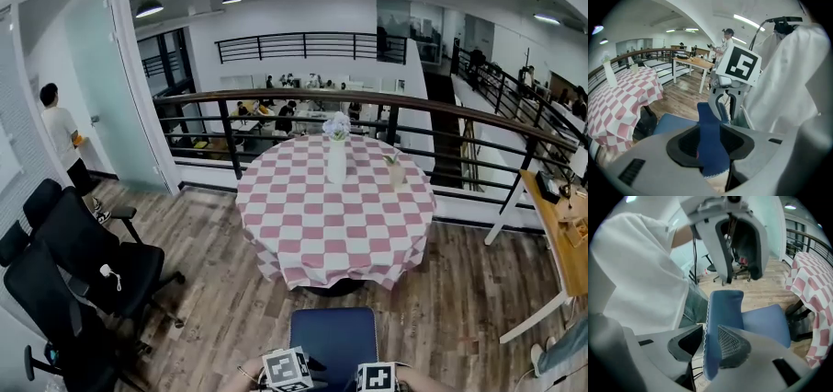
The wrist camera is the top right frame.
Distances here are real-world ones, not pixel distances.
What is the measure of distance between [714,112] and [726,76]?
10.1 centimetres

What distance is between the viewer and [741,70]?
0.304 feet

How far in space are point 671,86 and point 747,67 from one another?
181.1 centimetres

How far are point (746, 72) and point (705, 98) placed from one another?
1.442 metres

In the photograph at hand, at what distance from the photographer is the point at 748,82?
3.99 inches

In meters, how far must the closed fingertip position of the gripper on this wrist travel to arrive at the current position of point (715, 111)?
0.052

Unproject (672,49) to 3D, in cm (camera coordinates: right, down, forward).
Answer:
(-107.9, -138.3, 121.4)

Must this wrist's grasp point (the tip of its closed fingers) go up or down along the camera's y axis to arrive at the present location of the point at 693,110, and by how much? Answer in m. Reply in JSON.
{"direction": "down", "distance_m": 0.217}

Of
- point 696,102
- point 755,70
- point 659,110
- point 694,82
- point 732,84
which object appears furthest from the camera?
point 694,82

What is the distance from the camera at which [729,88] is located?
13.4 cm

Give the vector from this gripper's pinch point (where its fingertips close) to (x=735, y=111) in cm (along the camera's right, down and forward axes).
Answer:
(6.7, -1.2, 4.8)

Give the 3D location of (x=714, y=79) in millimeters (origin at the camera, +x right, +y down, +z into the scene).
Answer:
(11, -41, 129)

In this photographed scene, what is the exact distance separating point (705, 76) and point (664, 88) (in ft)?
3.784

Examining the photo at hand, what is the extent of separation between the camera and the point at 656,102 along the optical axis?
967 millimetres

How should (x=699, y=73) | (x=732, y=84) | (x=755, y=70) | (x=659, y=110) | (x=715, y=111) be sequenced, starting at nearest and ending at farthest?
(x=755, y=70), (x=732, y=84), (x=715, y=111), (x=659, y=110), (x=699, y=73)

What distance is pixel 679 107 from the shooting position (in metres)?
1.083

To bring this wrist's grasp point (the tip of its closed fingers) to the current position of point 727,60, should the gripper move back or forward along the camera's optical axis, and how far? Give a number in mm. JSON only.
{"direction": "back", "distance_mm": 21}

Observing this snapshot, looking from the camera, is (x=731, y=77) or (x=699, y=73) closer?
(x=731, y=77)

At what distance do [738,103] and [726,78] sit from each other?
8.4cm

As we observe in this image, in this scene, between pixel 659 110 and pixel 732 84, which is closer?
pixel 732 84

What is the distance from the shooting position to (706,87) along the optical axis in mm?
1962

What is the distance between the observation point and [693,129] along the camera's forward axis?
7.3 centimetres

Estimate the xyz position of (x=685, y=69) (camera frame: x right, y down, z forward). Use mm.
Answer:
(-1138, -1264, 2415)

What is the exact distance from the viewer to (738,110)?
0.518 feet

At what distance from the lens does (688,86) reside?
1.696 metres

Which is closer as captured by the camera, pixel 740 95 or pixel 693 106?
pixel 740 95

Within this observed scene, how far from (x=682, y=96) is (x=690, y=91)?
0.971 ft
